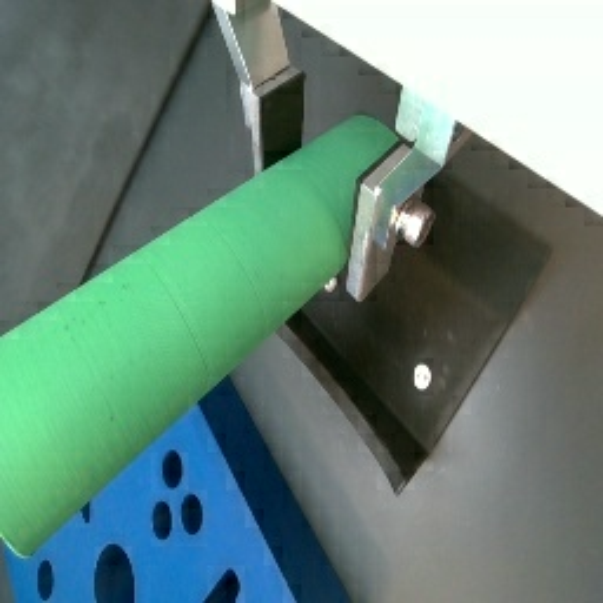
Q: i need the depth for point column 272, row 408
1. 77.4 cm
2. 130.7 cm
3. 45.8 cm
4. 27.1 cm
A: 4
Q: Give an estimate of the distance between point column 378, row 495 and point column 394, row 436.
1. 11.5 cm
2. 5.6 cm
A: 2
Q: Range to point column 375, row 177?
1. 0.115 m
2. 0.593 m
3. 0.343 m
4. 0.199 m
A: 1
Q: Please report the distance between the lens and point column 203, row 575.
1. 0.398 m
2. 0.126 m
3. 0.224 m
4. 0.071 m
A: 3
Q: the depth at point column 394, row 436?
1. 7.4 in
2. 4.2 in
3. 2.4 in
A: 1
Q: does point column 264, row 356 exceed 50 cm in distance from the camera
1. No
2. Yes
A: 1
